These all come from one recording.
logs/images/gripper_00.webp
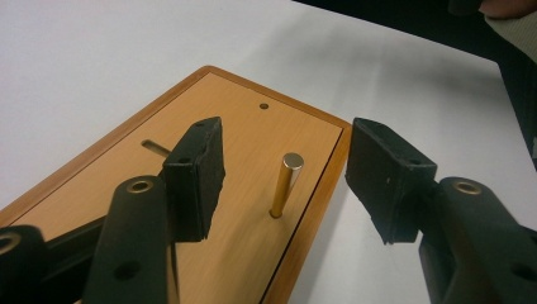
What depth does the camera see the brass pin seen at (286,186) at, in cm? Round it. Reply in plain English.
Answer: From where the picture was taken, the brass pin seen at (286,186) is about 12 centimetres away.
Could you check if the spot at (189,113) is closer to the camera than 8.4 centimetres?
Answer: no
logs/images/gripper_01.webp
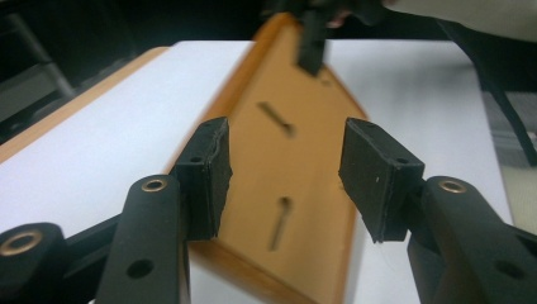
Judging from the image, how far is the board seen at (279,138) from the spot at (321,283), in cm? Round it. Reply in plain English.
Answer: Taking depth into account, the board seen at (279,138) and the spot at (321,283) are 8 centimetres apart.
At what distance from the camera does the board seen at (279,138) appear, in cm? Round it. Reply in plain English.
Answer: The board seen at (279,138) appears at a camera distance of 16 centimetres.
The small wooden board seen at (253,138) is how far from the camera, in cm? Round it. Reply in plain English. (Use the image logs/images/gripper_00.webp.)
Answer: The small wooden board seen at (253,138) lies at roughly 19 centimetres from the camera.
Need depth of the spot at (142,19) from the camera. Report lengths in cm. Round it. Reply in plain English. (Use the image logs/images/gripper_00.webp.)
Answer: Along the camera's viewing axis, the spot at (142,19) is 28 centimetres out.
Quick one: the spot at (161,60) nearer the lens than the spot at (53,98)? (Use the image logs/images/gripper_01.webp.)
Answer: yes
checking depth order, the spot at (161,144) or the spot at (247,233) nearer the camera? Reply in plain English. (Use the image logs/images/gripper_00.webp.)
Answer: Of the spot at (161,144) and the spot at (247,233), nearest the camera position is the spot at (247,233).
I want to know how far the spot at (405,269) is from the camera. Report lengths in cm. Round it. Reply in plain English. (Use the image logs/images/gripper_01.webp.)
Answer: Judging by eye, the spot at (405,269) is 18 centimetres from the camera.
